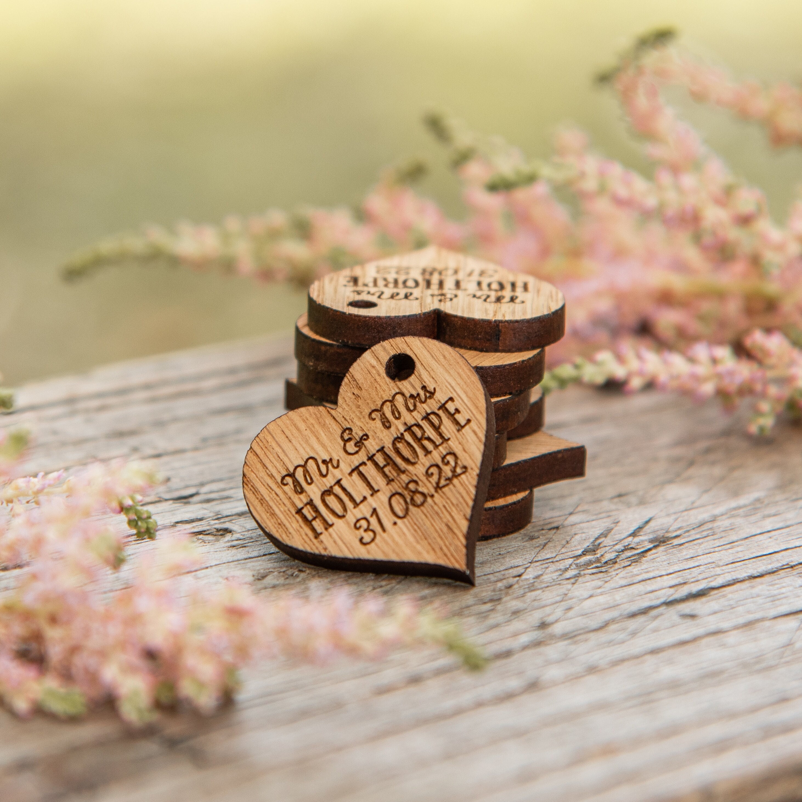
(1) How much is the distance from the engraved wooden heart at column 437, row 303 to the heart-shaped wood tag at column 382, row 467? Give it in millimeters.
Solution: roughly 29 millimeters
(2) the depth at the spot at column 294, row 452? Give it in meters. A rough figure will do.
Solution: Estimated at 0.20 meters.
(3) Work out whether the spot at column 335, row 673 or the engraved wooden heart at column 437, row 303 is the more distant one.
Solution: the engraved wooden heart at column 437, row 303
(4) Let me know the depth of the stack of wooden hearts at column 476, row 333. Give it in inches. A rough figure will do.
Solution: 8 inches from the camera.
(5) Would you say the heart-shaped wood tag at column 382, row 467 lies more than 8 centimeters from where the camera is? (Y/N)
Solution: Y.
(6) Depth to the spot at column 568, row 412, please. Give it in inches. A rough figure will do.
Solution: Estimated at 10 inches.
